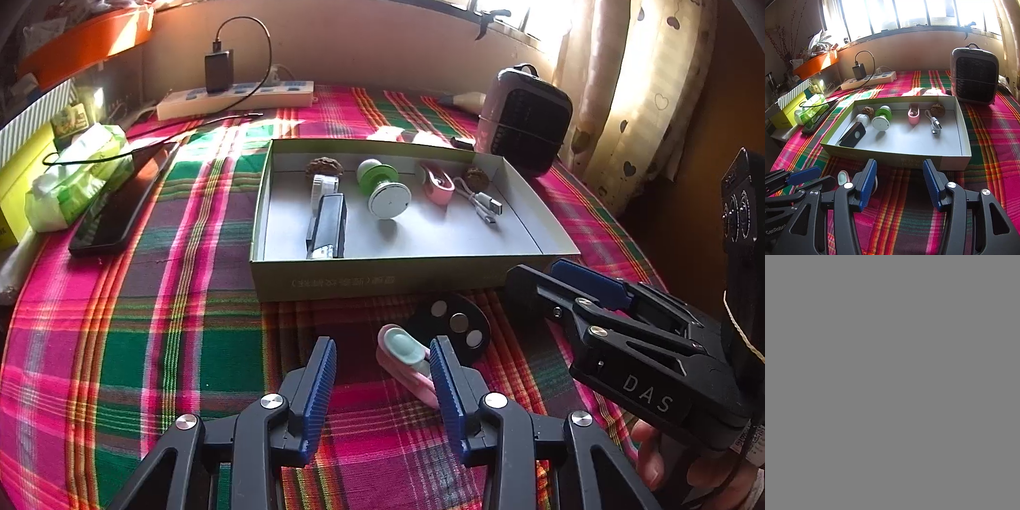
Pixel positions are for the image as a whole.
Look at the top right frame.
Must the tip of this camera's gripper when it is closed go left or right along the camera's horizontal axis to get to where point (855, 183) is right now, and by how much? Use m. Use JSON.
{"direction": "left", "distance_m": 0.036}

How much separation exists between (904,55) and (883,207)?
584 mm

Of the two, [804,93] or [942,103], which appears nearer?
[942,103]

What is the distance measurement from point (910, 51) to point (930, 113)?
416mm

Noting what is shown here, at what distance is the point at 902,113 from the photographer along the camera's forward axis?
261 millimetres

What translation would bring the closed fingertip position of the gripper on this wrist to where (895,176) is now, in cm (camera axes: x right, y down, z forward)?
(-0.4, 2.7, 3.3)

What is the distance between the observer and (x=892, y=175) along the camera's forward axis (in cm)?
16.2

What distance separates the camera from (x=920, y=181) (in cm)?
14.6

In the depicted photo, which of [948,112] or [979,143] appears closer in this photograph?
[979,143]

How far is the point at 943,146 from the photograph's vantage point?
0.580 feet

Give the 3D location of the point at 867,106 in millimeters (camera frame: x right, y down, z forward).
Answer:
(-56, -46, 263)

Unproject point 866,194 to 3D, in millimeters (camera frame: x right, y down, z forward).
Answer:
(-20, 48, 76)

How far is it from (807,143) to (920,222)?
322mm

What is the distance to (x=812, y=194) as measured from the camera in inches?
2.44

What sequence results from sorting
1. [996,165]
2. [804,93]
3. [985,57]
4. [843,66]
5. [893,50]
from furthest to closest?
1. [843,66]
2. [893,50]
3. [804,93]
4. [985,57]
5. [996,165]

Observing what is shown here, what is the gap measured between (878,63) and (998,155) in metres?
0.617

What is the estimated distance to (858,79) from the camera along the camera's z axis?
493mm

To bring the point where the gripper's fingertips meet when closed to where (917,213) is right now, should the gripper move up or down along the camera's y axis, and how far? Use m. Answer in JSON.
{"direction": "down", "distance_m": 0.061}

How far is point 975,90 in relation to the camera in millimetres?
211

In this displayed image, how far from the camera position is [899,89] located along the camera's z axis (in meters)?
0.365

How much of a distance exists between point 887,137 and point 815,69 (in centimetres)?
51.4

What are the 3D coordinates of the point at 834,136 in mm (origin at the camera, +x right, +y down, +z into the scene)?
(-120, 17, 229)

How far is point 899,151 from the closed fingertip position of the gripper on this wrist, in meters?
0.063

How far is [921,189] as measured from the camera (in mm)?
137

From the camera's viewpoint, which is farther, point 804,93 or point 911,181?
point 804,93

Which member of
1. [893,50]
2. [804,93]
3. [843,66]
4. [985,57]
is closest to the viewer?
[985,57]

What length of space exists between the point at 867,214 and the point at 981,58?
1.096 feet
